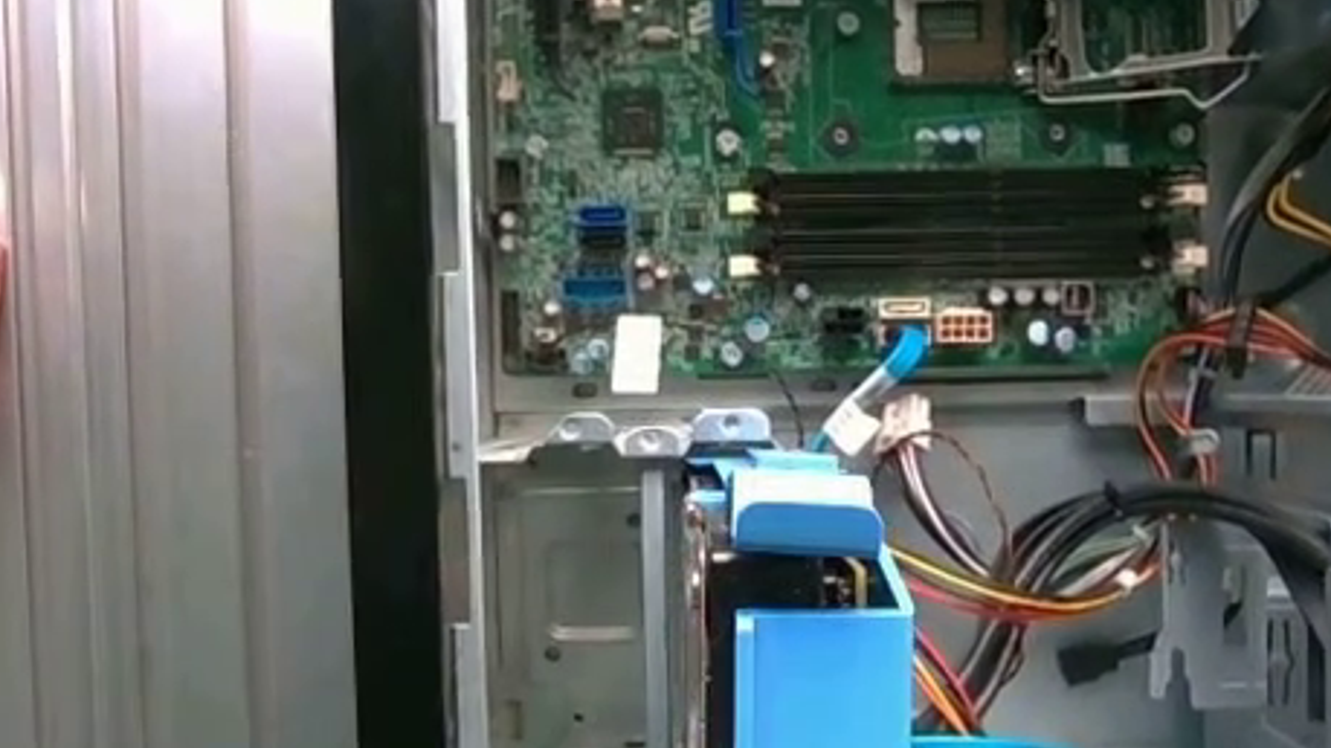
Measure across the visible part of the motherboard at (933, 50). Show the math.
Actual span ~ 24.5 cm
Opposite edges: (491, 50), (1230, 50)
Span in pixels = 1230 - 491 = 739 px
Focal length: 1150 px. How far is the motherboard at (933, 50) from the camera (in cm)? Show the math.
Distance = focal length * actual span / span in pixels = 1150 * 24.5 / 739 = 38.1 cm
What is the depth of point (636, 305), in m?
0.394
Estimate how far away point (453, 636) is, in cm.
24.8
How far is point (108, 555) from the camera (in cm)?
41.9
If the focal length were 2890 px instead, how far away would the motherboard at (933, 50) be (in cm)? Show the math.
Distance = focal length * actual span / span in pixels = 2890 * 24.5 / 739 = 95.8 cm
